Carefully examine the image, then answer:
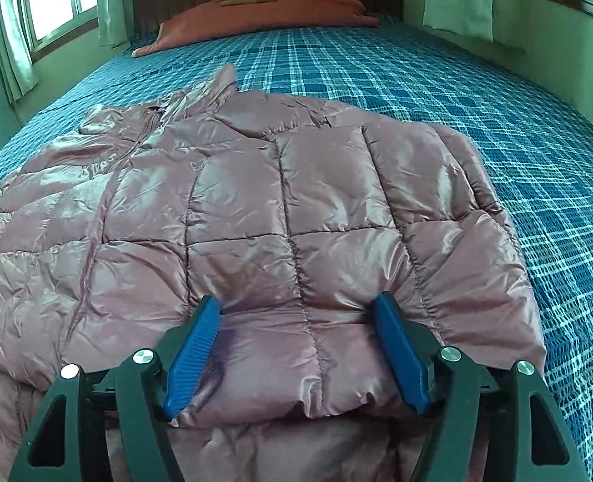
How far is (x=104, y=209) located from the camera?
15.0 cm

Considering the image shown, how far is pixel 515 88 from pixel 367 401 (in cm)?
62.7

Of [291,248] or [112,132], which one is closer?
[291,248]

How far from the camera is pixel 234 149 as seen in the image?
0.620 ft

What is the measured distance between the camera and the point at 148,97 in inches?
14.34

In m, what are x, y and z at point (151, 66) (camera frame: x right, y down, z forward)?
(-0.396, -0.472, 0.583)

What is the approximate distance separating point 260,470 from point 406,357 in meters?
0.07

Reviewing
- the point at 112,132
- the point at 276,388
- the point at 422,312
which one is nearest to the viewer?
the point at 276,388

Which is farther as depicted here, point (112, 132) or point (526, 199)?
point (112, 132)

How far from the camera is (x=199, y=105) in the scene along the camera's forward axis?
9.66 inches

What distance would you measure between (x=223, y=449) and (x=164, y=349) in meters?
0.05

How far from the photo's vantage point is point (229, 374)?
9.6cm

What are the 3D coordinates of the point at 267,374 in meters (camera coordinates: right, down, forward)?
(-0.011, 0.049, 0.095)

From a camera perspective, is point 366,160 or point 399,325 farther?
point 366,160

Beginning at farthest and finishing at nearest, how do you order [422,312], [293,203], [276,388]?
1. [293,203]
2. [422,312]
3. [276,388]

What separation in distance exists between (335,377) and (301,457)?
36mm

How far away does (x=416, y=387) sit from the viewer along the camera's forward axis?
68 mm

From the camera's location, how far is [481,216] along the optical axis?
0.13 metres

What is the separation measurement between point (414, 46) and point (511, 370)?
2.540ft

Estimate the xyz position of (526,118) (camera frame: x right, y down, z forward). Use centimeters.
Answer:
(33.8, -17.6, 27.8)

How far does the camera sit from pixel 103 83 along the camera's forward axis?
55.9cm

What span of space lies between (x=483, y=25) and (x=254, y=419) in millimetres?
740

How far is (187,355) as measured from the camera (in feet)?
0.26
